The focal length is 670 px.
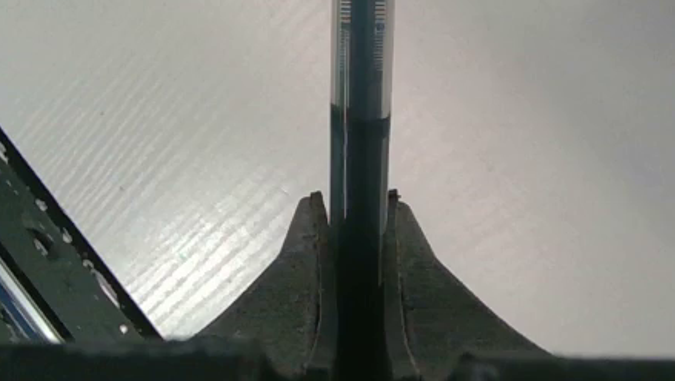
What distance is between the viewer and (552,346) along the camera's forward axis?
21.2 cm

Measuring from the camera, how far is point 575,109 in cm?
18.3

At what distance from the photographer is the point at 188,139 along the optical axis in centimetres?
24.7

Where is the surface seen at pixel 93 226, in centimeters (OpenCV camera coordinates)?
(-10.3, 1.5, 28.6)

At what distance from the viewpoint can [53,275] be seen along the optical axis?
30.6 centimetres

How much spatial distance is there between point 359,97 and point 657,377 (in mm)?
73

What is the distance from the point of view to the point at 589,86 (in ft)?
0.588

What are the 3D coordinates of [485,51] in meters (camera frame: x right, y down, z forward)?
(0.043, -0.040, 0.188)

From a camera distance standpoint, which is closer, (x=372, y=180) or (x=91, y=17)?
(x=372, y=180)

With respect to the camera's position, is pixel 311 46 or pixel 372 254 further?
pixel 311 46

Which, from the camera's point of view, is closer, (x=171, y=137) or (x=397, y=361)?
(x=397, y=361)

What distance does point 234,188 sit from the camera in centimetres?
24.6

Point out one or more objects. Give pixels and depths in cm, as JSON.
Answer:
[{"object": "slim dark pen", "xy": [360, 74], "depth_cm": 10.0}]

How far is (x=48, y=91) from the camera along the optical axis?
27.1 centimetres

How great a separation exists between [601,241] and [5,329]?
27.7cm

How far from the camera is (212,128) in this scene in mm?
241

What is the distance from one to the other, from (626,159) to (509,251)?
46mm

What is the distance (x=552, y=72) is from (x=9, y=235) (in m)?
0.251
